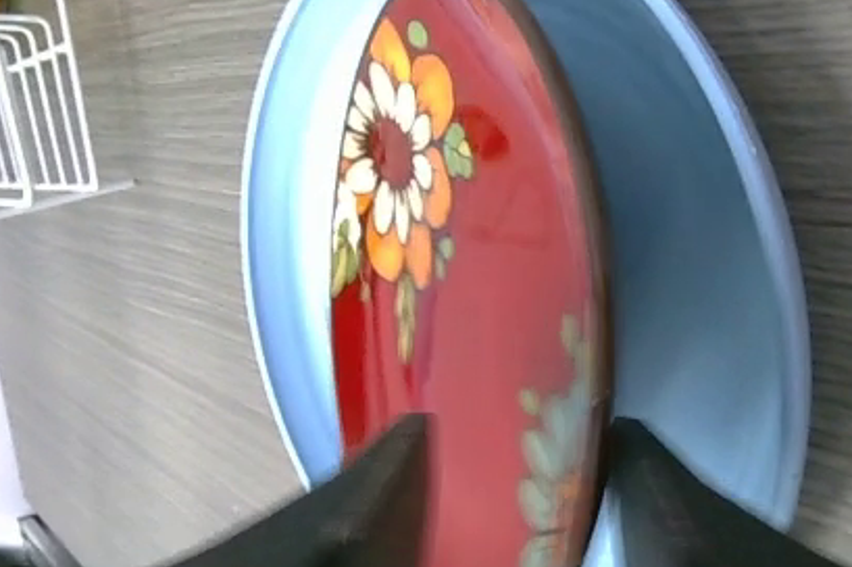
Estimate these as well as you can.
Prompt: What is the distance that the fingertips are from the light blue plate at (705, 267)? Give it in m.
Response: 0.048 m

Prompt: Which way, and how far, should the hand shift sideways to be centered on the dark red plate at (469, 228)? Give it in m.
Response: left by 0.009 m

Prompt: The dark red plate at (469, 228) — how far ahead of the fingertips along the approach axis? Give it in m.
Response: 0.030 m

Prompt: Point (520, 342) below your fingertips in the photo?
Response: no

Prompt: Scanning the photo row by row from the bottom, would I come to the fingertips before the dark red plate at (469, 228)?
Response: yes

